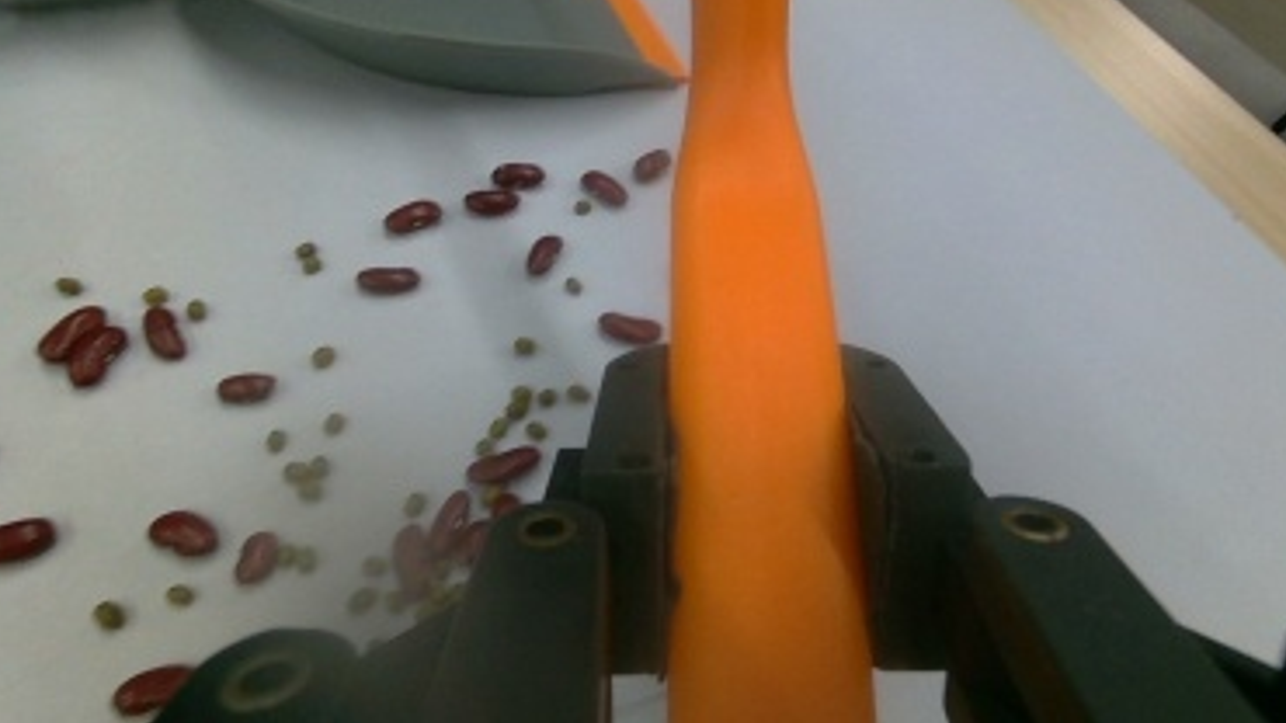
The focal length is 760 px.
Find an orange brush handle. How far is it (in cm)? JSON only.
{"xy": [769, 717], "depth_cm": 7.3}
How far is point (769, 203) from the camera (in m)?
0.09
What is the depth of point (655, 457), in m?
0.08
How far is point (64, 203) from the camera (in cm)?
20.5
